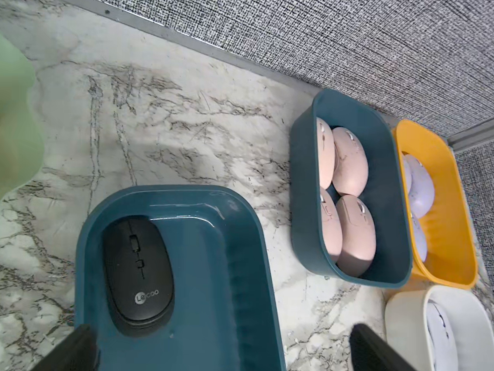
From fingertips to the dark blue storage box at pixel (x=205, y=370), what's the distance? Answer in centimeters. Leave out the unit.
20.7

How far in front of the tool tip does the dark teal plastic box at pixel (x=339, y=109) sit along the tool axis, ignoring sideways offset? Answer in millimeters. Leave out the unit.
340

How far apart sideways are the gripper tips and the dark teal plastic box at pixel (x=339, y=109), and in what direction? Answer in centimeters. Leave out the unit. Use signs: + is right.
17.8

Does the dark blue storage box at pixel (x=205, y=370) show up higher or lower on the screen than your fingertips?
lower

